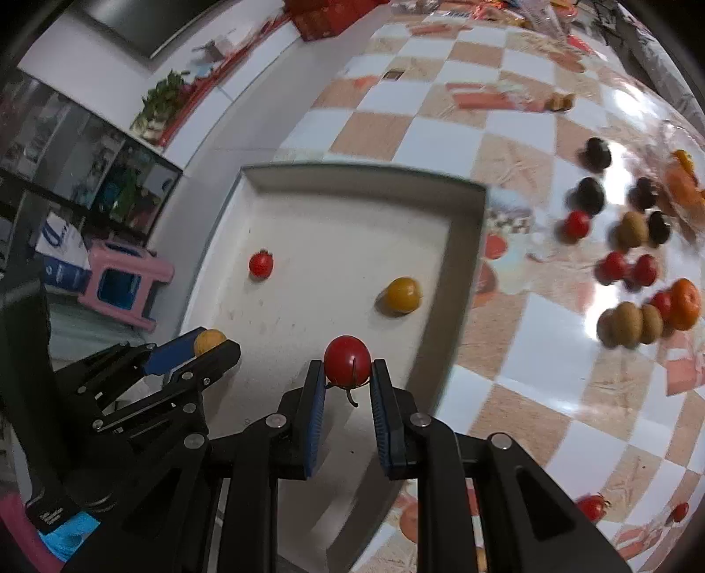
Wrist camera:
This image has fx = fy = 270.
Which is at a greater distance from the camera, point (168, 243) or point (239, 417)? -> point (168, 243)
Point (424, 140) is how far from the camera, in millimetres? -> 196 millimetres
Compute the depth of point (509, 97) in camera coordinates. Give it in millimetres. -> 173 millimetres
Point (287, 91) vs point (500, 157), which is nearer the lens? -> point (500, 157)
Would point (298, 423) be more than 50 millimetres from the camera in this shot? Write 1 for yes and 0 for no. -> 1
